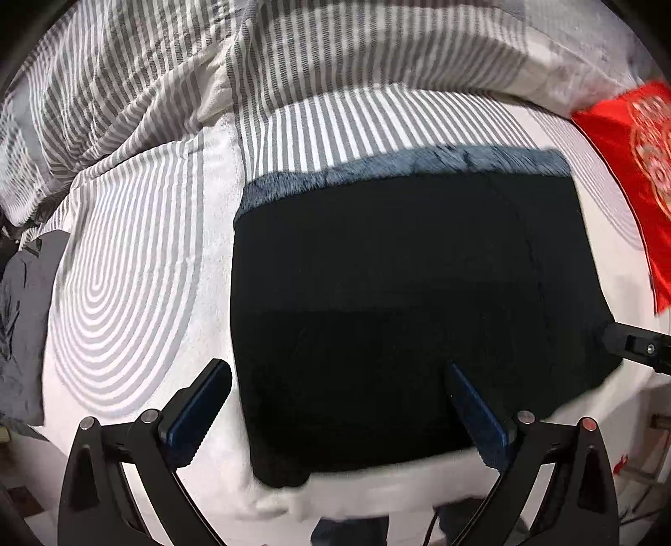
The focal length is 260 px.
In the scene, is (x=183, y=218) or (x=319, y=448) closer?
(x=319, y=448)

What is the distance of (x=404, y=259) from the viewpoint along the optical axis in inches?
5.18

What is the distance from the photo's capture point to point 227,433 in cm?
17.9

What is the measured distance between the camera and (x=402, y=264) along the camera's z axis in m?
0.131

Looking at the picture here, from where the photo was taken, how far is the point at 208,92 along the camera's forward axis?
23.7 cm

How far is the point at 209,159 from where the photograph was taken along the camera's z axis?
10.64 inches

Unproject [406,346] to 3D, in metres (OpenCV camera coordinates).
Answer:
(0.035, 0.035, 0.118)

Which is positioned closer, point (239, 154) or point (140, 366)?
point (140, 366)

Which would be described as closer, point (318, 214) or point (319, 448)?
point (319, 448)

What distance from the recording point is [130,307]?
0.663 feet

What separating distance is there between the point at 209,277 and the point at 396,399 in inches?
7.58

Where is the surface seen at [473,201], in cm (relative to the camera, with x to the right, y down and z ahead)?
(8.3, -4.4, 13.5)

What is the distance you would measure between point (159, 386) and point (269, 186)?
0.663 ft

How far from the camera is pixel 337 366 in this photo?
0.119 metres

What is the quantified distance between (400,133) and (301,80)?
13.9cm

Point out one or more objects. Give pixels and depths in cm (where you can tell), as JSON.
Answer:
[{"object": "folded black pants", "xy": [399, 302], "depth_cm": 12.5}, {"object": "striped grey blanket", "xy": [294, 63], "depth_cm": 22.7}, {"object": "red cushion", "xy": [630, 176]}, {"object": "bed", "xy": [126, 294], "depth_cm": 20.6}]

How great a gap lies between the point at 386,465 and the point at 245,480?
0.513 ft

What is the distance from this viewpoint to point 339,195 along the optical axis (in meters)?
0.146
